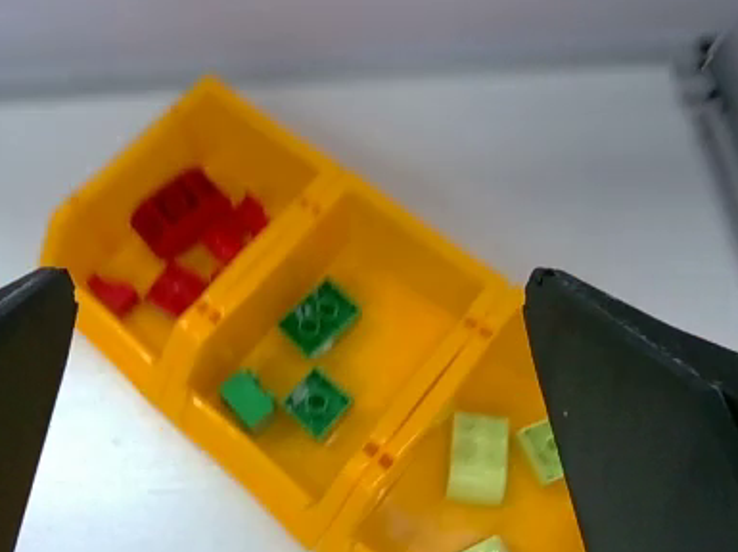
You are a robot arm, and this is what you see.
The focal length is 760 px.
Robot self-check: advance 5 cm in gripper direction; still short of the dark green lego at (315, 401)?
Yes.
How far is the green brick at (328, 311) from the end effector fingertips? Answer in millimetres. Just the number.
337
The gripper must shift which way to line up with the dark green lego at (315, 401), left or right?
right
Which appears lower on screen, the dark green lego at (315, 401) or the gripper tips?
The dark green lego at (315, 401).
